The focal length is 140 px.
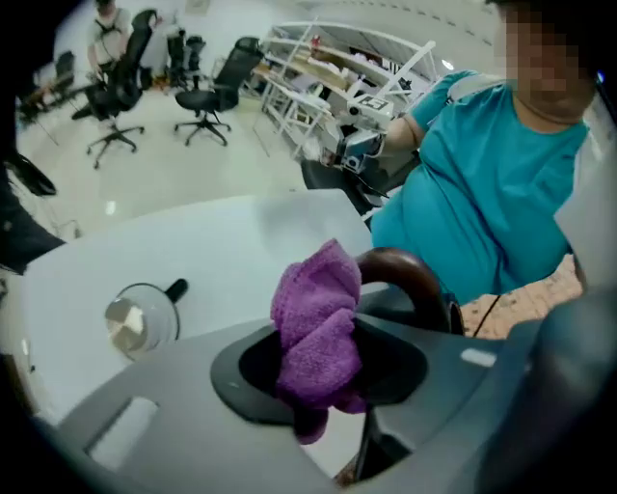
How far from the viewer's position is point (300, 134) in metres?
1.62

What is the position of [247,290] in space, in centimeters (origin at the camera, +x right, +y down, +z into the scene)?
(-9.6, 7.1, 20.4)

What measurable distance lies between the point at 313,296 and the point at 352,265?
0.04 m

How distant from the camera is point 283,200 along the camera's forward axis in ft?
1.05

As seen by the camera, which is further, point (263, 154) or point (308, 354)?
point (263, 154)

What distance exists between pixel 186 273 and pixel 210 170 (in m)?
1.36

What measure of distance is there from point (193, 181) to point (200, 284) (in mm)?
1259

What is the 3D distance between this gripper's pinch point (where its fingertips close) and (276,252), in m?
0.17

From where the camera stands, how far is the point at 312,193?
388mm

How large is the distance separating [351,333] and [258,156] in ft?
6.04

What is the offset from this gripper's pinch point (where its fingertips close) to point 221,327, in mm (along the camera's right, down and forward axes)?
(-128, 59, 53)

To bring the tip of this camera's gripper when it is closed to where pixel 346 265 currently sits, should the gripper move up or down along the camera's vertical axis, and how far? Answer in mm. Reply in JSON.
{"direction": "up", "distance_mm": 38}

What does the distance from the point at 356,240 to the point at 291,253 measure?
210 millimetres

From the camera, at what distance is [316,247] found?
0.32 m

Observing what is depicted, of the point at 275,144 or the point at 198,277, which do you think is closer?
the point at 198,277

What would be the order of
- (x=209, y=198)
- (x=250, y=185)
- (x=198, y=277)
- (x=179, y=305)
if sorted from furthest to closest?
(x=250, y=185) > (x=209, y=198) > (x=198, y=277) > (x=179, y=305)

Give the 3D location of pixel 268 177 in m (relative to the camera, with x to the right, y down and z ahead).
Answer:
(-0.437, -0.690, 1.394)

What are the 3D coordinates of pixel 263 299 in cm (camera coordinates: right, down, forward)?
(-7.3, 8.6, 21.2)

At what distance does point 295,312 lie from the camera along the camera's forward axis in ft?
0.28

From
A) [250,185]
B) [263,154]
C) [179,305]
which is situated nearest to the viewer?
[179,305]

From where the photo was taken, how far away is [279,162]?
5.193ft

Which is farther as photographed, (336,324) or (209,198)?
(209,198)

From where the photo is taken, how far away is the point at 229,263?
0.675ft

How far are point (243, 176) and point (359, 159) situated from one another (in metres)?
1.31

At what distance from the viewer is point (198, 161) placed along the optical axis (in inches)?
40.92

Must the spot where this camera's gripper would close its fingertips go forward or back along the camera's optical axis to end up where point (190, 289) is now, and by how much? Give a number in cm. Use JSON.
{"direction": "forward", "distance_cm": 4.9}

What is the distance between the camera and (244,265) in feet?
0.71
